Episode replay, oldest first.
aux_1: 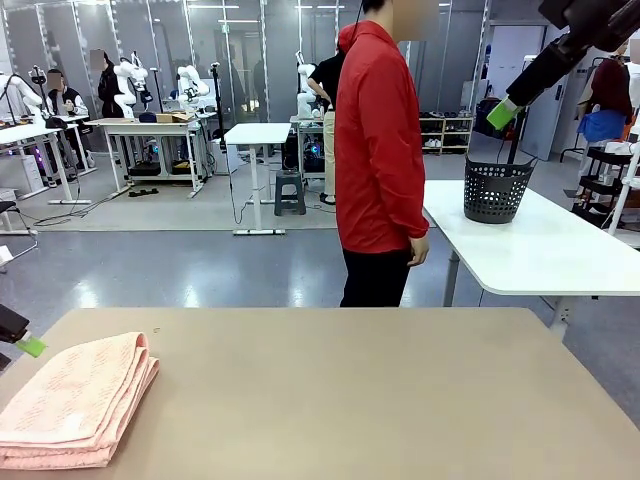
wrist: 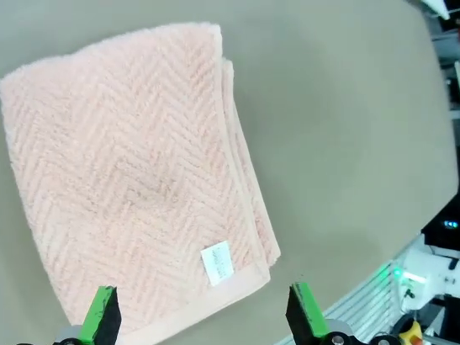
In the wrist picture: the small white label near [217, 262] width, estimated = 1.1 in
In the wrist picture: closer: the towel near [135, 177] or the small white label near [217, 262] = The towel
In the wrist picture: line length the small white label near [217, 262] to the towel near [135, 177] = 4.1 in
